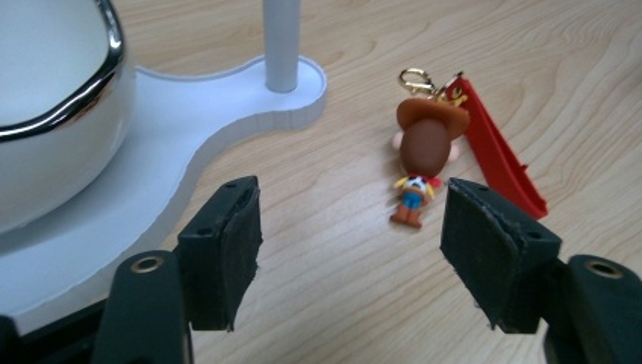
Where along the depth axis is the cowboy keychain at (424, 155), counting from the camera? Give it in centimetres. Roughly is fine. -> Around 17 centimetres.
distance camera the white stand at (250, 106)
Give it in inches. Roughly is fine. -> Around 8 inches.
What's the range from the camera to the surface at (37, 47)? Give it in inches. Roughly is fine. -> Around 6 inches.
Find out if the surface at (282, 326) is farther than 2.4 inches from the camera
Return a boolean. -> True
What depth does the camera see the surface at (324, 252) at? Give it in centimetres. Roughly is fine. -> Around 16 centimetres.
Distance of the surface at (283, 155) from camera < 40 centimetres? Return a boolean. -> True
